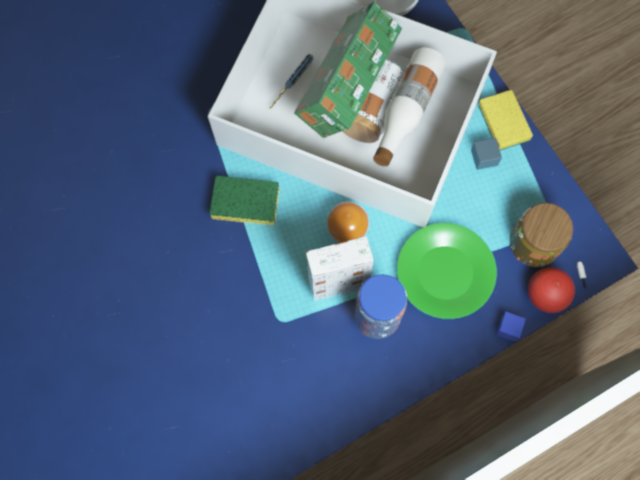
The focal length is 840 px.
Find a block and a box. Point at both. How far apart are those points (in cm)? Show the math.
Block: pixel (486, 153), depth ≈ 146.3 cm
Box: pixel (348, 71), depth ≈ 135.9 cm
Gap across the image ≈ 27.2 cm
Depth gap = 146.3 - 135.9 = 10.4 cm
Straight-line distance = √(gap across the image² + depth gap²) = √(27.2² + 10.4²) = 29.1 cm
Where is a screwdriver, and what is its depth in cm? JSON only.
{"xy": [295, 75], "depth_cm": 153.6}
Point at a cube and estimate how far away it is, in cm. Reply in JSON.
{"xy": [510, 326], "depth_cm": 138.2}
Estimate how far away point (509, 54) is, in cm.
232.4
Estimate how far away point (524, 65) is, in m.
2.314
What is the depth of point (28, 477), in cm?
135.4
